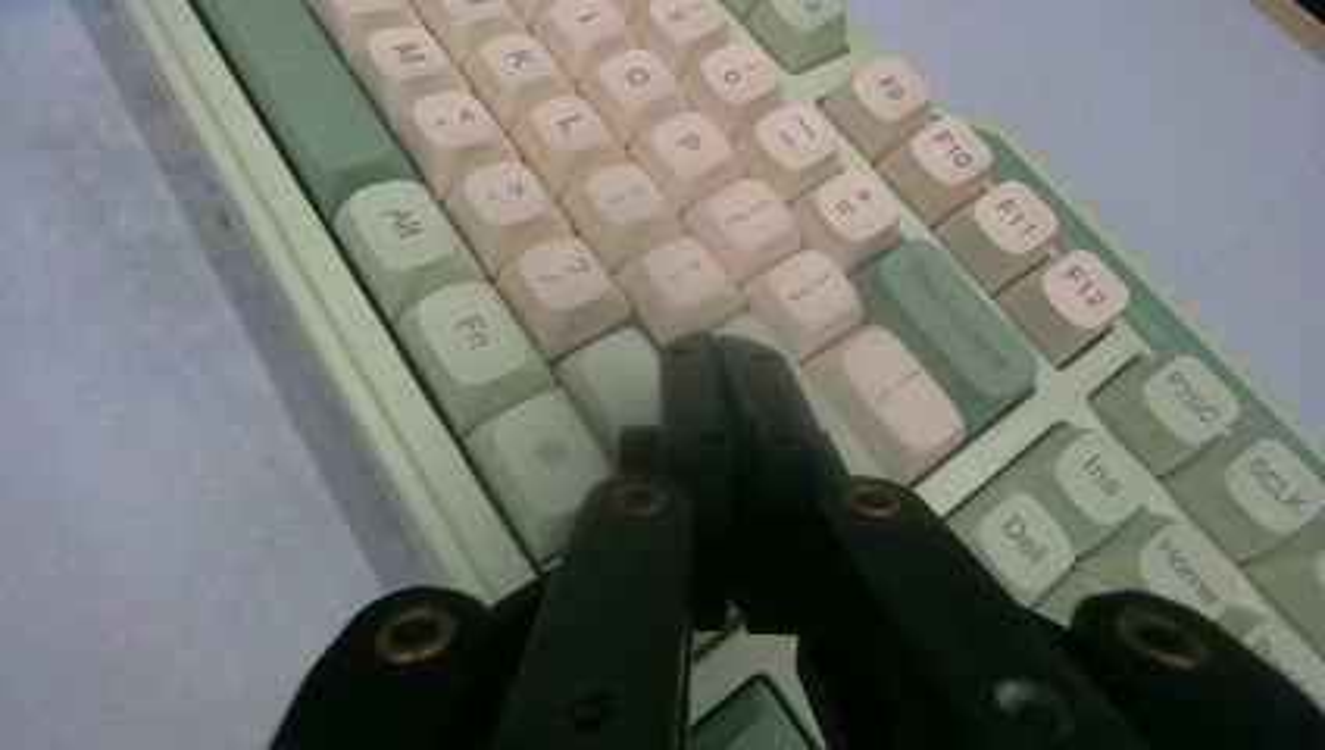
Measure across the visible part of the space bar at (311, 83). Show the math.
Physical size ≈ 1.8 cm
Opposite edges: (260, 115), (343, 65)
Apparent size = √((343 - 260)² + (115 - 65)²) = 97 px
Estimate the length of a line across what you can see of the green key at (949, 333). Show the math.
Physical size ≈ 3.4 cm
Opposite edges: (881, 260), (1012, 402)
Apparent size = √((1012 - 881)² + (402 - 260)²) = 193 px
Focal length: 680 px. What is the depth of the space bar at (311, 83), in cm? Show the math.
Depth = focal length × physical size / apparent size = 680 × 1.8 / 97 = 12.6 cm
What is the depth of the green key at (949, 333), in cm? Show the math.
Depth = focal length × physical size / apparent size = 680 × 3.4 / 193 = 12.0 cm
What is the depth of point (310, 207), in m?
0.119
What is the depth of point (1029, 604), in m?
0.111
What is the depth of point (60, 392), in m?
0.116
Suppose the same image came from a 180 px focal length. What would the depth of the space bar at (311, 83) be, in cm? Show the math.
Depth = focal length × physical size / apparent size = 180 × 1.8 / 97 = 3.3 cm
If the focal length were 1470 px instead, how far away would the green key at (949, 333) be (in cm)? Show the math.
Depth = focal length × physical size / apparent size = 1470 × 3.4 / 193 = 25.9 cm
